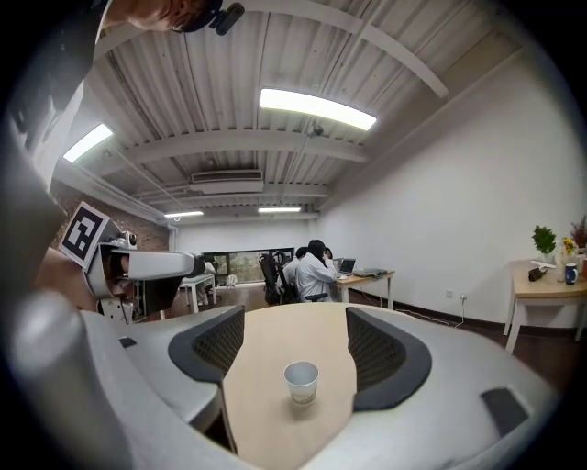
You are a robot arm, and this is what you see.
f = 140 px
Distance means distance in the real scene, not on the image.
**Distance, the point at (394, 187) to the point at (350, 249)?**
1.71 m.

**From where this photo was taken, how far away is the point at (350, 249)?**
3.16 m.

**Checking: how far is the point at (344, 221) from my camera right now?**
3.32 m.

